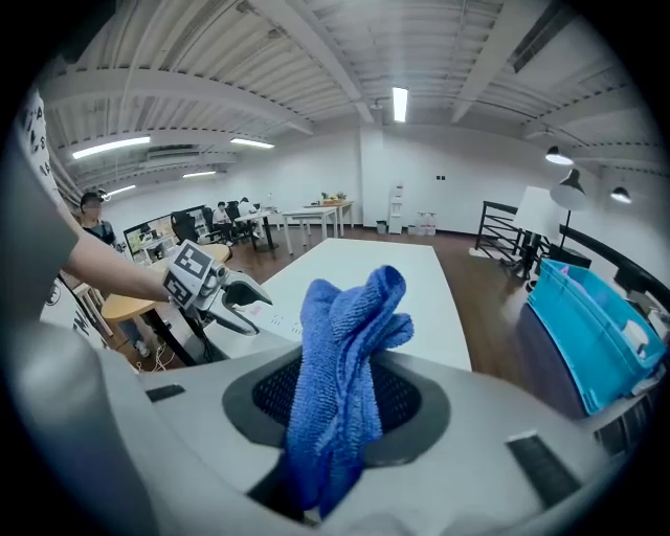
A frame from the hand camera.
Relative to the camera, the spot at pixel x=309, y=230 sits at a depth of 393.7 centimetres.
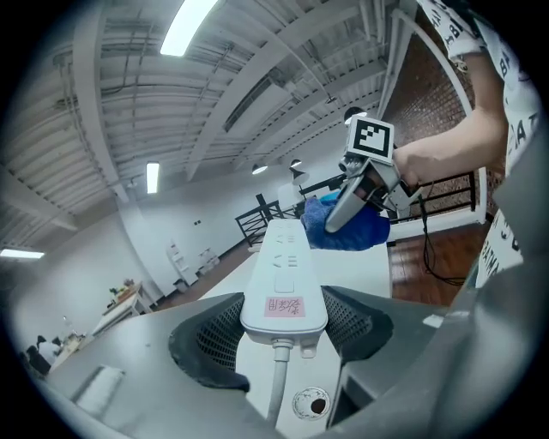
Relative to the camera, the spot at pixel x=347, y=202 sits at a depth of 18.1 centimetres.
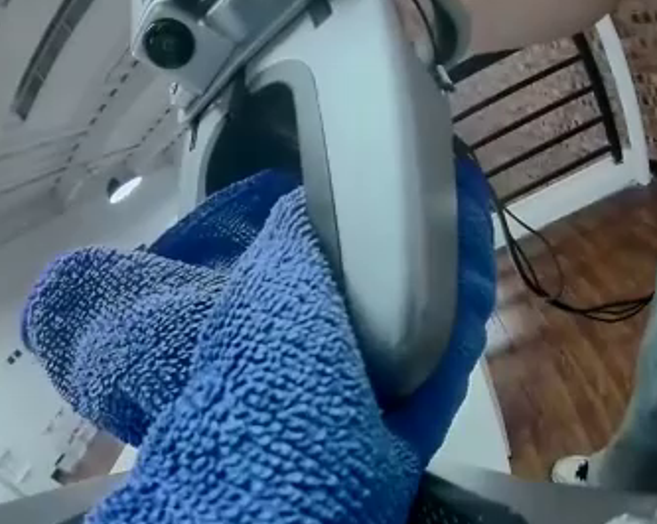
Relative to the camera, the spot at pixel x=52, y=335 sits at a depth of 5.1 centimetres.
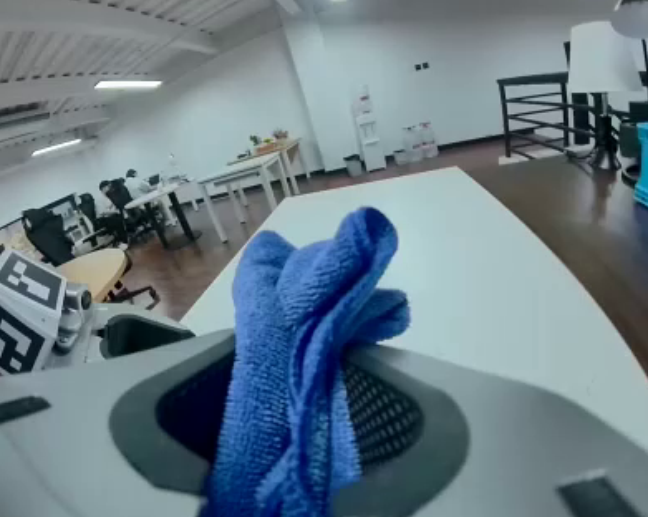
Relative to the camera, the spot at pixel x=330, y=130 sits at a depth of 347.0 centimetres.
